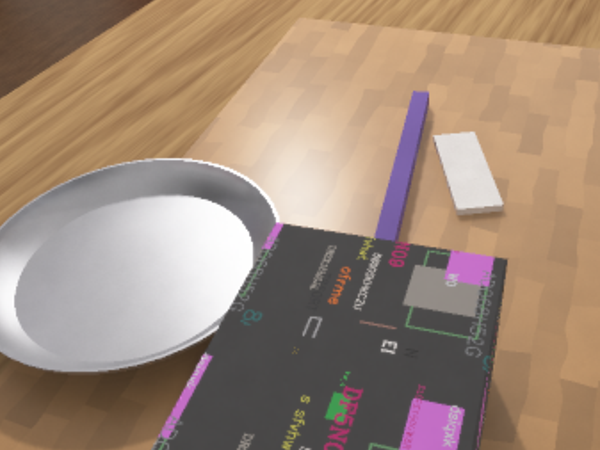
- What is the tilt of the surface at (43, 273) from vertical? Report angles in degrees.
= 90
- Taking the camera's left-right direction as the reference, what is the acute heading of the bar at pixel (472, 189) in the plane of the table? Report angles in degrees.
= 88
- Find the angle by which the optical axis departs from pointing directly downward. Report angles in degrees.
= 49
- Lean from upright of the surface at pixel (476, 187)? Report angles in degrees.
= 90
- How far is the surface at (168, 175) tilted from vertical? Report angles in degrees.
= 47
